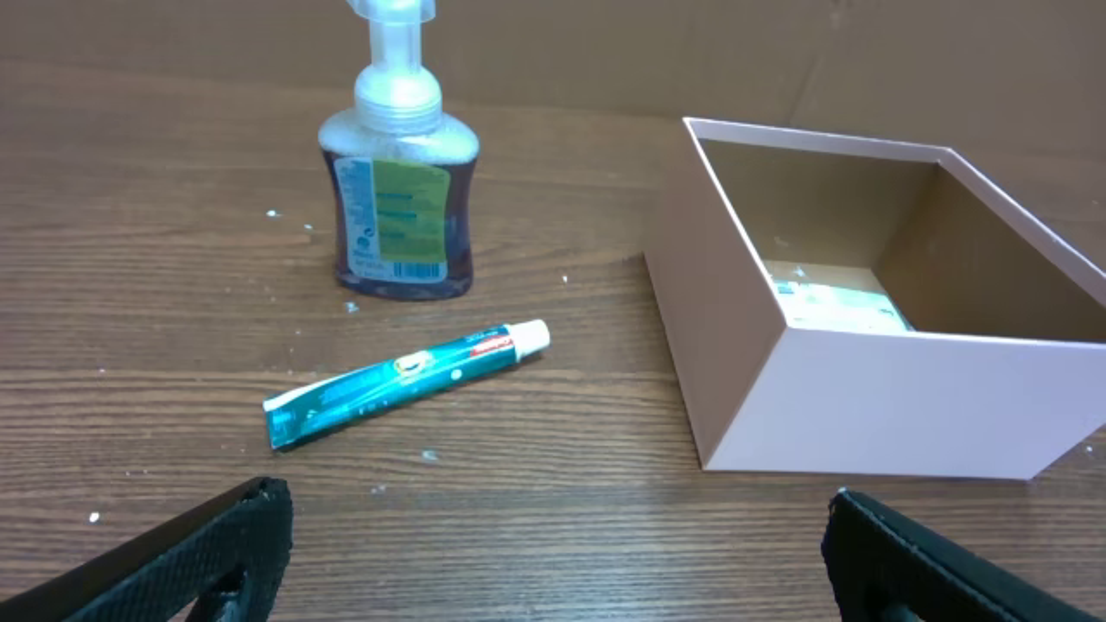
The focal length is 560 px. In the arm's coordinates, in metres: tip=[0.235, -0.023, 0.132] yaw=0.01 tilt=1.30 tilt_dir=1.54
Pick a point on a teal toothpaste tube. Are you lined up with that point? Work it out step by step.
Teal toothpaste tube: pixel (355, 396)
Going straight down, the gripper lands: below the picture
Offset right in the picture: about -0.077 m
Offset up in the picture: about 0.126 m
Picture right, in the arm's axes = (cos(yaw), sin(yaw)) = (cos(0.01), sin(0.01)) = (1.000, 0.010)
Picture up, in the arm's axes = (-sin(yaw), cos(yaw)) = (-0.010, 1.000)
Move = offset right * picture right + offset up * picture up = -0.077 * (1.000, 0.010) + 0.126 * (-0.010, 1.000) = (-0.078, 0.125) m
New position = tip + move = (0.235, -0.023) + (-0.078, 0.125) = (0.157, 0.102) m
Length of the move = sqrt((-0.078)^2 + 0.125^2) = 0.147 m
Lined up (within 0.02 m)? 0.147 >= 0.02, so no
